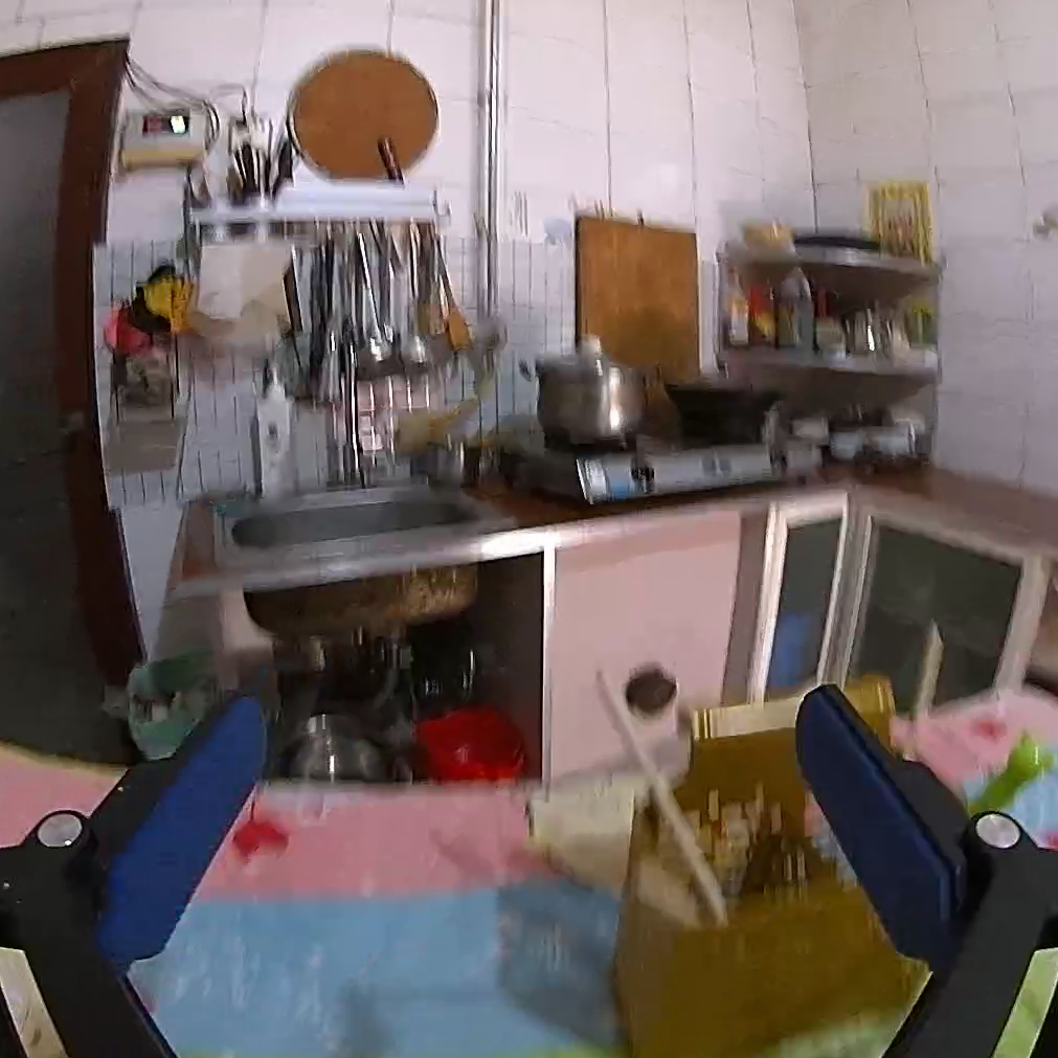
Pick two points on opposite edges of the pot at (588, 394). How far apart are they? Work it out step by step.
Physical size ≈ 23.2 cm
Edges: (538, 393), (646, 388)
Apparent size = √((646 - 538)² + (393 - 388)²) = 108 px
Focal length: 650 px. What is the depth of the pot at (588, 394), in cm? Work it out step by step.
Distance = focal length × physical size / apparent size = 650 × 23.2 / 108 = 139.6 cm
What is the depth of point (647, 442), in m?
1.46
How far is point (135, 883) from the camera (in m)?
0.06
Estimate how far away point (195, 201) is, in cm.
115.5
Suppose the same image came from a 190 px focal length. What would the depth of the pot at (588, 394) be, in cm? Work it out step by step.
Distance = focal length × physical size / apparent size = 190 × 23.2 / 108 = 40.8 cm
